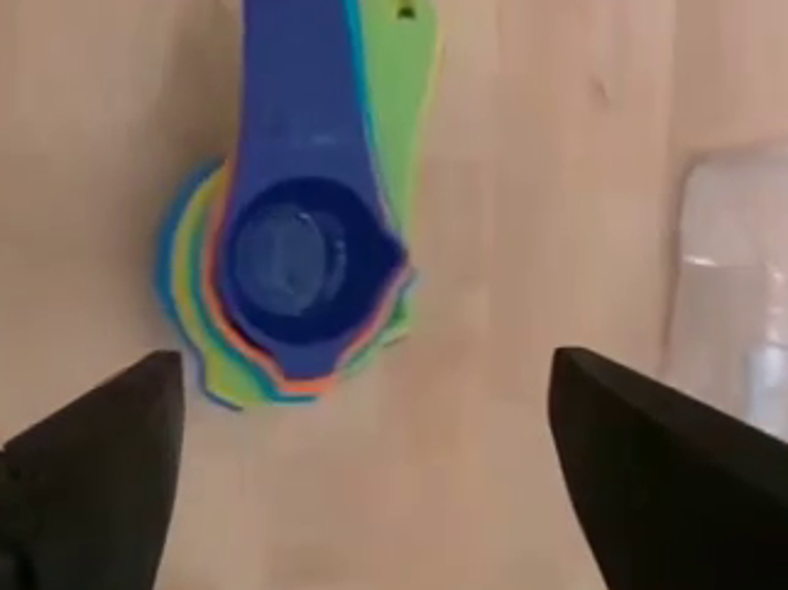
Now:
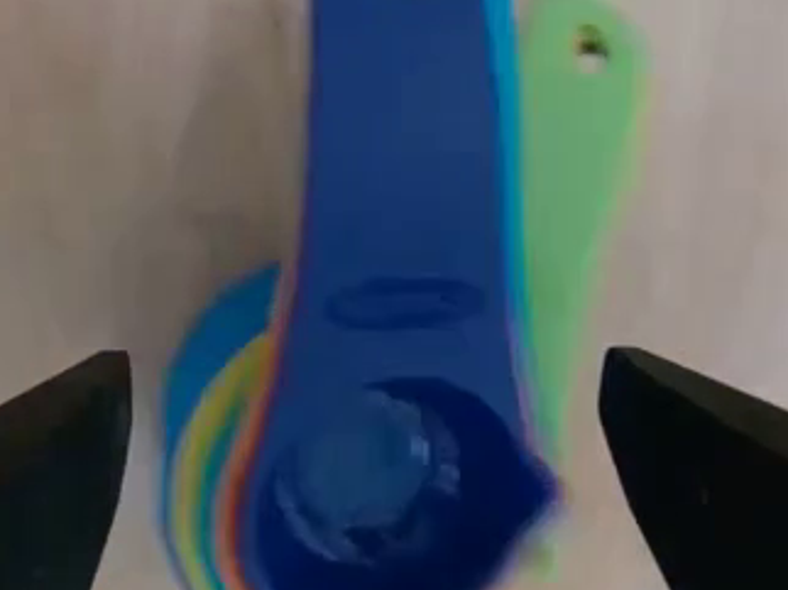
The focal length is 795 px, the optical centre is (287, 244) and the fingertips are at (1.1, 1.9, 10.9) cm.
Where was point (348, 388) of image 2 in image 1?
[278, 180]
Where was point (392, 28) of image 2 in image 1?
out of view
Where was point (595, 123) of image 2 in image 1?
[410, 57]
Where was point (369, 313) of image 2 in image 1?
[286, 137]
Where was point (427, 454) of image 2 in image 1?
[326, 242]
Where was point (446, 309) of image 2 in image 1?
[330, 136]
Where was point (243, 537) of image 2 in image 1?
[219, 272]
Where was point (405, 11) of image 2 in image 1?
out of view
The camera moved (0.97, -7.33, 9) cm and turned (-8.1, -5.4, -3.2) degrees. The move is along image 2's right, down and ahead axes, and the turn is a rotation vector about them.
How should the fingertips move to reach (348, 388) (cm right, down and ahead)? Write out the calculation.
In image 1: (278, 180)
Lens distortion: small
With the camera's turn undone = (278, 180) rotated by (8.1, 5.4, 3.2) degrees = (361, 66)
Parallax in y = 66 − 388 = -322 px
Pixels from centre = 66 − 244 = -178 px
Depth = (focal length × move down − pixels from centre × move ahead) / parallax = (795 × (-7.33) − (-178) × 9) / (-322) = (-5827.35 − (-1602)) / (-322) = -4225.35 / (-322) = 13.1 cm
Right of the camera = (x − centre x) × depth / focal length = (348 − 287) × 13.1 / 795 = 1.0 cm
Down from the camera = (y − centre y) × depth / focal length = (388 − 244) × 13.1 / 795 = 2.4 cm
From the fingertips = (right, down, depth) − fingertips = (1.0, 2.4, 13.1) − (1.1, 1.9, 10.9) = (-0.1, 0.5, 2.2) cm
Between the fingers? no
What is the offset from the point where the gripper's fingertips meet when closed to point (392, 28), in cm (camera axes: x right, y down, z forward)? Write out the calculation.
In image 1: out of view, so can't triangulate
Estimated depth ≈ 12.4 cm
Right of the camera = (x − centre x) × depth / focal length = (392 − 287) × 12.4 / 795 = 1.6 cm
Down from the camera = (y − centre y) × depth / focal length = (28 − 244) × 12.4 / 795 = -3.4 cm
From the fingertips = (right, down, depth) − fingertips = (1.6, -3.4, 12.4) − (1.1, 1.9, 10.9) = (0.5, -5.3, 1.5) cm
Between the fingers? no
